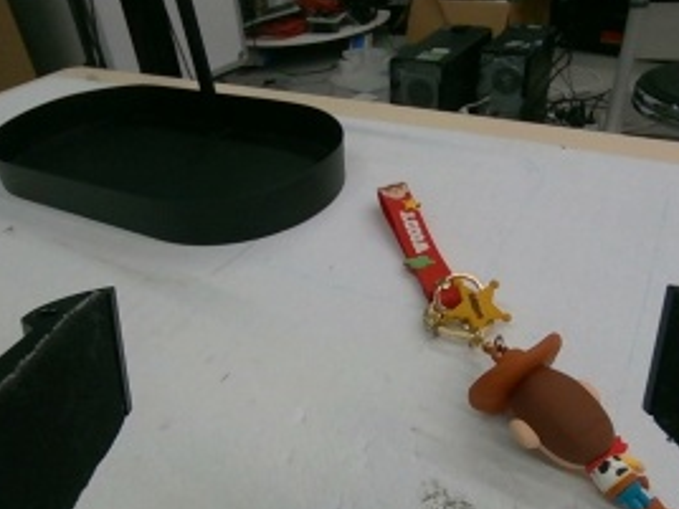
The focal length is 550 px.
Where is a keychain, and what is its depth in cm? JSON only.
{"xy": [561, 419], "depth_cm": 18.0}
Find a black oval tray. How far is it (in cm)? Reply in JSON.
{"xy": [193, 165], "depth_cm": 41.1}
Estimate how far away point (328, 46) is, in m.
2.40
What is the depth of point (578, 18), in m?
1.98
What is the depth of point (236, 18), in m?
2.18
